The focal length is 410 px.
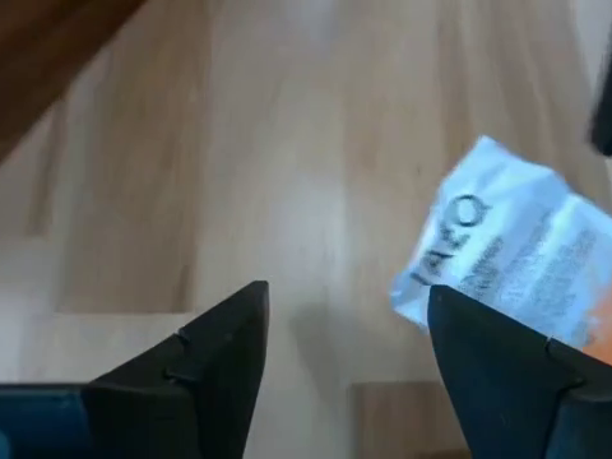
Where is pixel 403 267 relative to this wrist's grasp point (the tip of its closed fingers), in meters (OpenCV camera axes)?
(0.015, -0.009, 0.012)

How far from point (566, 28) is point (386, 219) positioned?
10.4 cm

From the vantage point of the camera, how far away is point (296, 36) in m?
0.144

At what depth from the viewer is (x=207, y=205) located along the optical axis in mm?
126

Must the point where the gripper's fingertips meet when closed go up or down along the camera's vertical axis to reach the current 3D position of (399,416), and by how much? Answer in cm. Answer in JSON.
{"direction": "down", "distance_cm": 3.0}

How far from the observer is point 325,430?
0.355ft

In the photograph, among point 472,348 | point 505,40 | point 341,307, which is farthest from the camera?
point 505,40

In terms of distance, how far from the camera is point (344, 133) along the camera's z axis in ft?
0.439

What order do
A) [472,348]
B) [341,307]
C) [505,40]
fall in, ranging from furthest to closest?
[505,40]
[341,307]
[472,348]

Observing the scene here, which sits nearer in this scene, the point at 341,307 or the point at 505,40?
the point at 341,307

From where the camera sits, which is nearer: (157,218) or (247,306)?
(247,306)

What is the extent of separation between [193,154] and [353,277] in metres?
0.062

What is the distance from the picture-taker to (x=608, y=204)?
12.9cm

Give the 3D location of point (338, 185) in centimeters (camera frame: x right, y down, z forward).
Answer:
(1.0, -1.4, 12.9)

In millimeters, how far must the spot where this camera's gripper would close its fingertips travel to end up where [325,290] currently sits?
13

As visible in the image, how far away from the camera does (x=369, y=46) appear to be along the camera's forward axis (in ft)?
0.473

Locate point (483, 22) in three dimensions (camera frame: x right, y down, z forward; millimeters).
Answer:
(65, -76, 148)

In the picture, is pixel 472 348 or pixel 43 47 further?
pixel 43 47

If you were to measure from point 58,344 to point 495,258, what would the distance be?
124 millimetres

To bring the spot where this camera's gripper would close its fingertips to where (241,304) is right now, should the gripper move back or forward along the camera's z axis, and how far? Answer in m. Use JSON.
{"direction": "back", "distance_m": 0.019}

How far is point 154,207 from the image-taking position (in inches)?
4.93

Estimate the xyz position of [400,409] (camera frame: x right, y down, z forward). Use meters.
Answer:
(0.026, 0.049, 0.110)

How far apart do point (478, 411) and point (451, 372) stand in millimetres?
12

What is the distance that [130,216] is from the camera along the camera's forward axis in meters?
0.124

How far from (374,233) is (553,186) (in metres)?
0.057

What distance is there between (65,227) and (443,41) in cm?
13.9

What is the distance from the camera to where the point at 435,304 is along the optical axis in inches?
4.03
